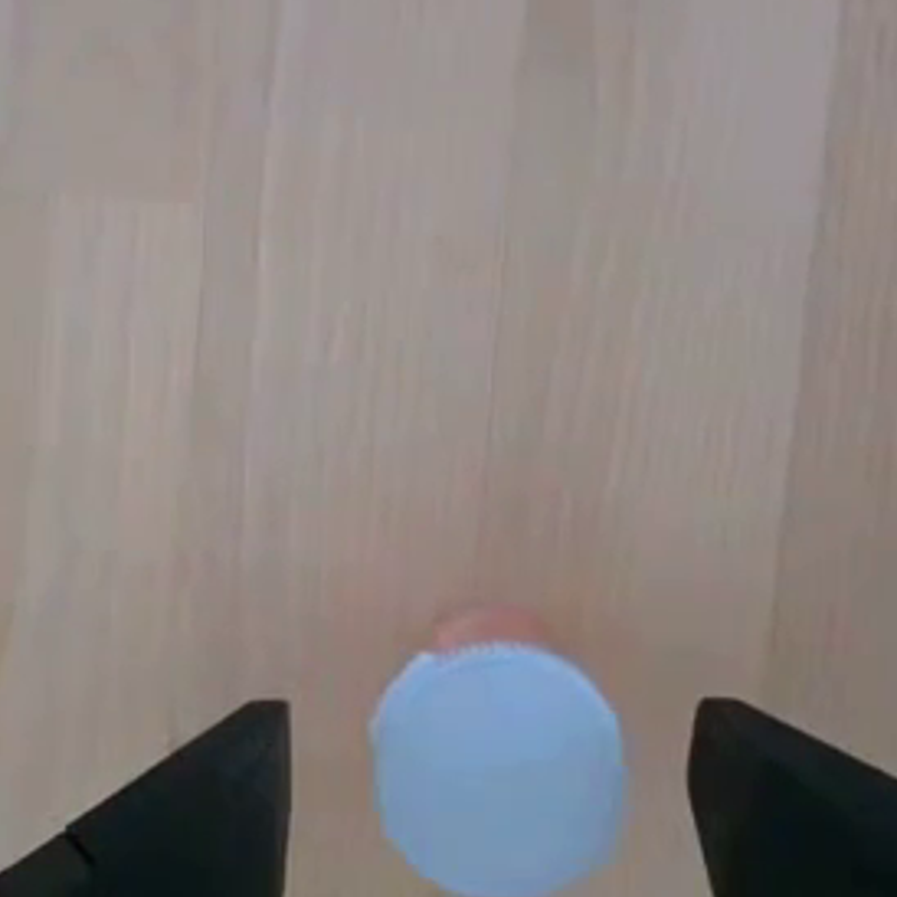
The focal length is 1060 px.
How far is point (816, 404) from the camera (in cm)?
16.5
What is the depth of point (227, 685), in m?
0.173
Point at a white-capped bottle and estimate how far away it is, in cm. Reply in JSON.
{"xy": [499, 770], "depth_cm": 10.9}
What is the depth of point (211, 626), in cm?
17.2
